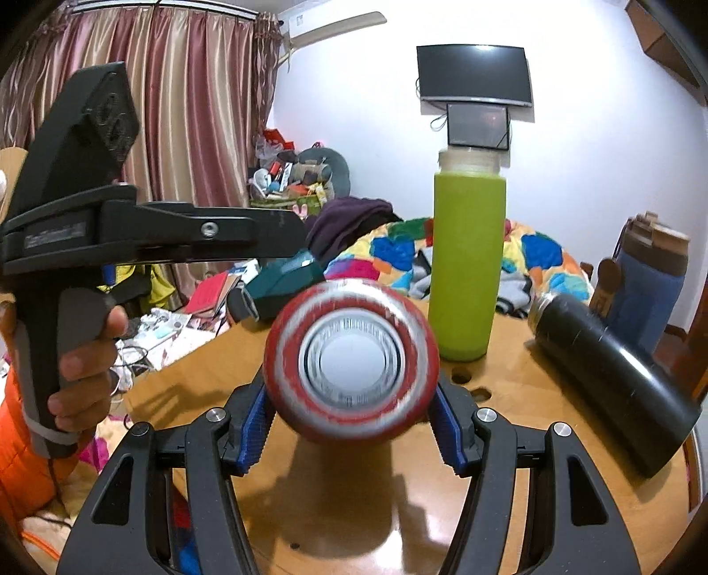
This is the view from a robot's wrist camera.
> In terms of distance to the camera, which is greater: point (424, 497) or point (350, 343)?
point (424, 497)
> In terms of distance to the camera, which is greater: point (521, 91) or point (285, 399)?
point (521, 91)
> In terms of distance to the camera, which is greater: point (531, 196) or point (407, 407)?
point (531, 196)
